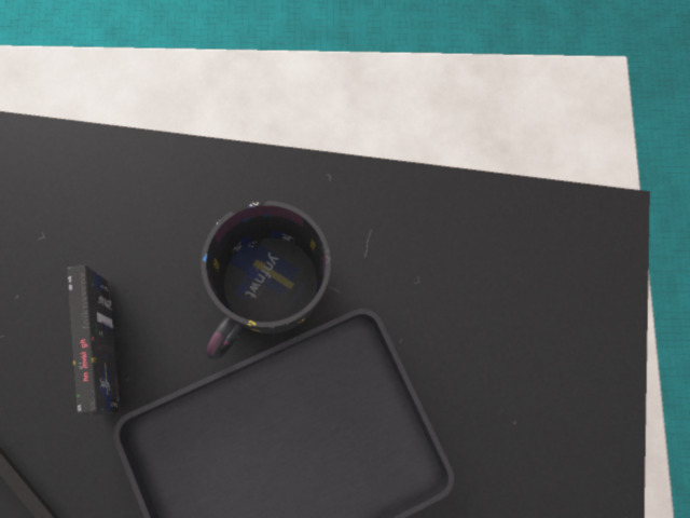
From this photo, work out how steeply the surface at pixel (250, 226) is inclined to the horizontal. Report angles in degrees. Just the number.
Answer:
86
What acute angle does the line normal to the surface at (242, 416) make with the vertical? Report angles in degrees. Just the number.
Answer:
0
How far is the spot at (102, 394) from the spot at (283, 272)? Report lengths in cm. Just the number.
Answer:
17.5
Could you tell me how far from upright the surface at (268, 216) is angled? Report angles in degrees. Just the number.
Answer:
3
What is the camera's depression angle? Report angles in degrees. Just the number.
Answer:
77
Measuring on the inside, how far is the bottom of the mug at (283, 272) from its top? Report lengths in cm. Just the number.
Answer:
8.2
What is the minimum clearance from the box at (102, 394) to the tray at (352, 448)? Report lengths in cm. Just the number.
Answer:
0.9
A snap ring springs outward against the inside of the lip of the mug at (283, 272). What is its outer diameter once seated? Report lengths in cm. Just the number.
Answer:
8.9
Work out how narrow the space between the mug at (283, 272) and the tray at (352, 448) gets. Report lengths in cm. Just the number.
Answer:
0.8
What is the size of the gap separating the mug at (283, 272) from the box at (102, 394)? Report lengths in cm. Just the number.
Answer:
8.1
